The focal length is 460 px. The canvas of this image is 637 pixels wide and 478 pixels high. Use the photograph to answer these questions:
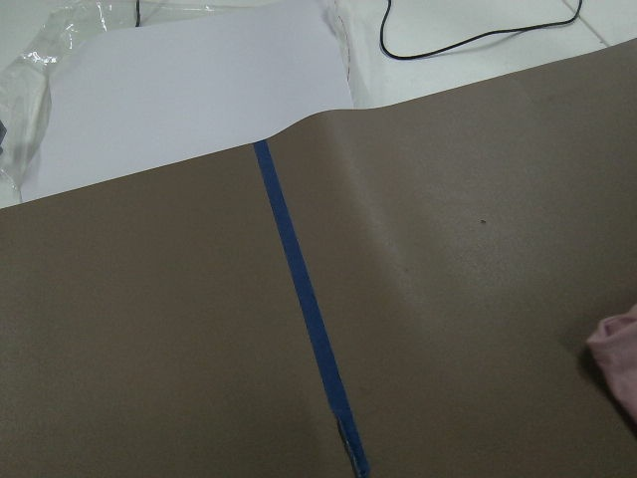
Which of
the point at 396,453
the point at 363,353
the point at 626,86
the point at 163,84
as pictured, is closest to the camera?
the point at 396,453

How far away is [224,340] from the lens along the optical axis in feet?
0.877

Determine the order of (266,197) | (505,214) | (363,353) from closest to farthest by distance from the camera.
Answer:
(363,353) → (505,214) → (266,197)

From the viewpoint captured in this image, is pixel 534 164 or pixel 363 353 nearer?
pixel 363 353

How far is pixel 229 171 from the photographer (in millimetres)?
330

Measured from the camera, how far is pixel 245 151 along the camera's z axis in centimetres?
33.8

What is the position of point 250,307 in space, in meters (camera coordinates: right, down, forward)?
(-0.041, 0.039, 0.276)

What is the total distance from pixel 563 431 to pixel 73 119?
0.528 m

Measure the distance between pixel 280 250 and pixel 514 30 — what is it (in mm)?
442

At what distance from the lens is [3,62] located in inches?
22.54

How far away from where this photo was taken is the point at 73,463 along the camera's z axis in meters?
0.240

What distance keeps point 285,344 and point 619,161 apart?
0.829 ft

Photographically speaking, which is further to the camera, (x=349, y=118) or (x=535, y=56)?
(x=535, y=56)

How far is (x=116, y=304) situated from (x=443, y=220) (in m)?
0.211

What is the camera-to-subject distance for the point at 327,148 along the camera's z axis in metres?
0.332

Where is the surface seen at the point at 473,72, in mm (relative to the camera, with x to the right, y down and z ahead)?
(172, -190, 518)

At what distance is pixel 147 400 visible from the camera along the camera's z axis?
0.253 metres

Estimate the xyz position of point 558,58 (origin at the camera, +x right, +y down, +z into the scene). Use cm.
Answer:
(27.0, -20.7, 52.0)

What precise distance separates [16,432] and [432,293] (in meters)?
0.244

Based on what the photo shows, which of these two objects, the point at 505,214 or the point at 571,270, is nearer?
the point at 571,270

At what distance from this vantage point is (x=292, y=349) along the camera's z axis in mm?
262

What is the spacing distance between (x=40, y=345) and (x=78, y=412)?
0.052 meters

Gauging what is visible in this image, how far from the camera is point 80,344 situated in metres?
0.273
